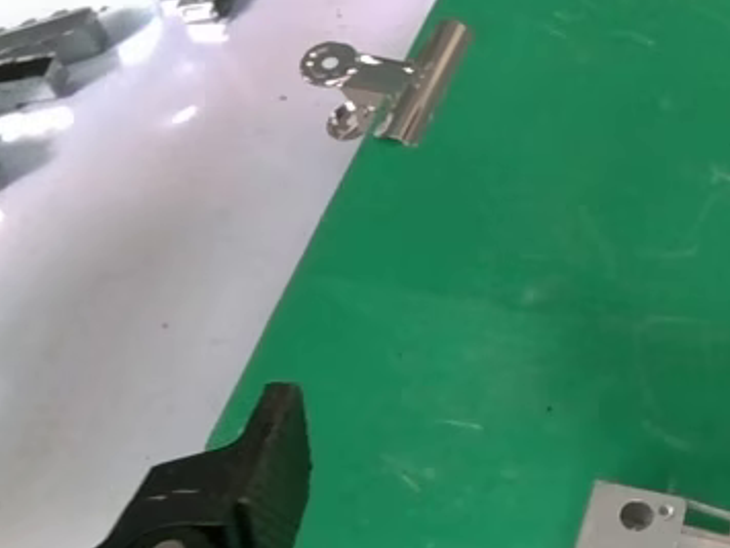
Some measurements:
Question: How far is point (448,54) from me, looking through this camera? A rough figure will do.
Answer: 381 mm

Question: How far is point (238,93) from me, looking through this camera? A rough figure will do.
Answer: 608 mm

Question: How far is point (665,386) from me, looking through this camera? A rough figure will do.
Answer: 255 mm

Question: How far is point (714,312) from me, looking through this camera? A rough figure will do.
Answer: 266 mm

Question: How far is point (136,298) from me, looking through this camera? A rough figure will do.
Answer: 508 mm

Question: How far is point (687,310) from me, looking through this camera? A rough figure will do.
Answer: 269 mm

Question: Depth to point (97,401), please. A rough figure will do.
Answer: 467 mm

